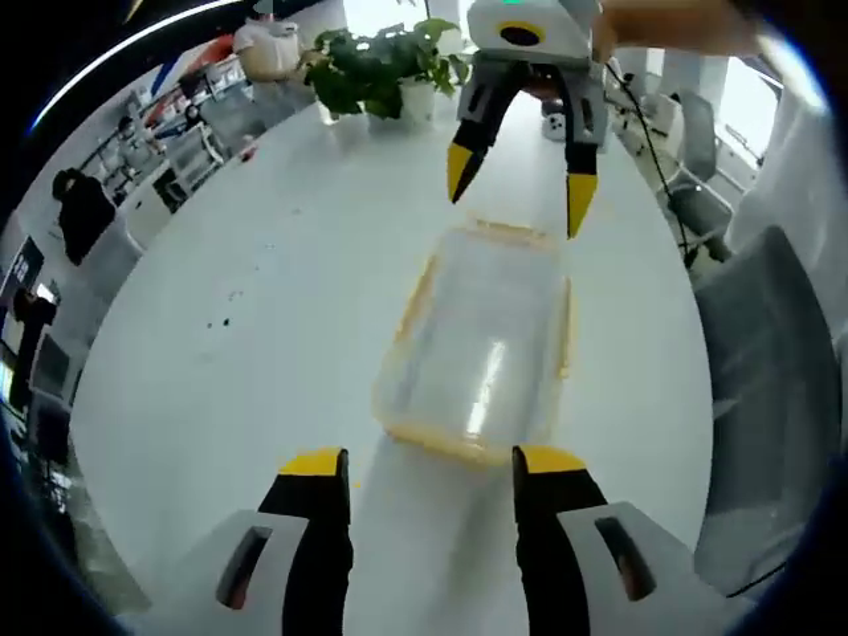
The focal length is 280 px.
The real width of the container at (475, 367) is roughly 6 inches.
Relative to the camera, the container at (475, 367) sits at a depth of 9 inches.
